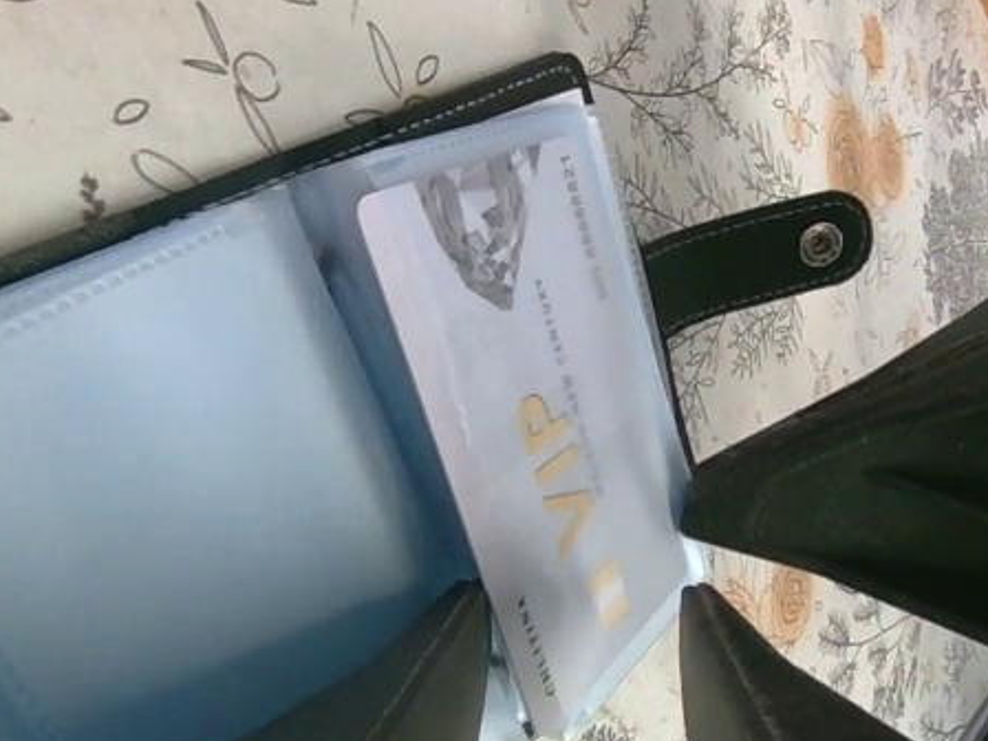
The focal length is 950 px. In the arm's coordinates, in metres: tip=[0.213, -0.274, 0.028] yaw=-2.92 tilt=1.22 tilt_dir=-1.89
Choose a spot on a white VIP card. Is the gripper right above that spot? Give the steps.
White VIP card: pixel (501, 250)
Going straight down, the gripper lands at: (547, 599)
Gap right in the image ≈ -0.014 m
Gap up in the image ≈ 0.053 m
Image right, in the arm's axes = (cos(yaw), sin(yaw)) = (cos(-2.92), sin(-2.92)) = (-0.976, -0.220)
Image up, in the arm's axes = (-sin(yaw), cos(yaw)) = (0.220, -0.976)
Move = gap right × image right + gap up × image up = -0.014 × (-0.976, -0.220) + 0.053 × (0.220, -0.976) = (0.025, -0.049) m
New position = tip + move = (0.213, -0.274) + (0.025, -0.049) = (0.238, -0.323) m
Length of the move = √(0.025² + (-0.049)²) = 0.055 m
Lined up (within 0.02 m)? 0.055 ≥ 0.02, so no
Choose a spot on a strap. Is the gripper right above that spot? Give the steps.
Strap: pixel (768, 252)
Going straight down, the gripper lands at: (547, 599)
Gap right in the image ≈ 0.054 m
Gap up in the image ≈ 0.069 m
Image right, in the arm's axes = (cos(yaw), sin(yaw)) = (cos(-2.92), sin(-2.92)) = (-0.976, -0.220)
Image up, in the arm's axes = (-sin(yaw), cos(yaw)) = (0.220, -0.976)
Move = gap right × image right + gap up × image up = 0.054 × (-0.976, -0.220) + 0.069 × (0.220, -0.976) = (-0.038, -0.079) m
New position = tip + move = (0.213, -0.274) + (-0.038, -0.079) = (0.175, -0.353) m
Length of the move = √((-0.038)² + (-0.079)²) = 0.088 m
Lined up (within 0.02 m)? 0.088 ≥ 0.02, so no
